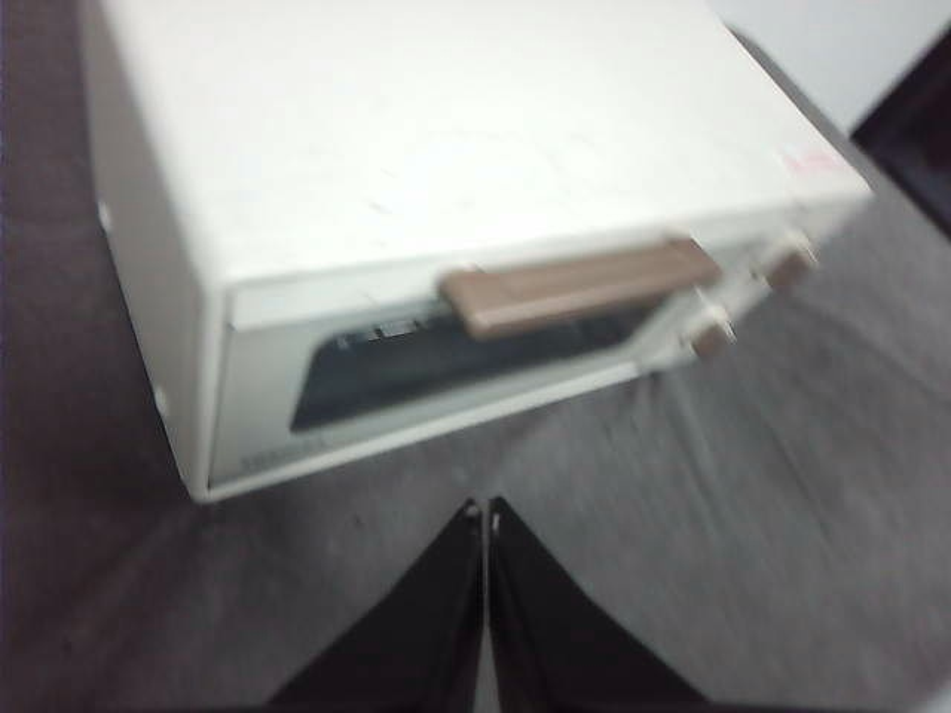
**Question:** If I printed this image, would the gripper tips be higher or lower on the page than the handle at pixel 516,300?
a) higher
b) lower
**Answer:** b

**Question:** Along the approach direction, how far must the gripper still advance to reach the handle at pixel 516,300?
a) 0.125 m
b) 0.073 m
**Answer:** a

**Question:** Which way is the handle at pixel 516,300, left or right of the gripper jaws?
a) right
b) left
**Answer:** a

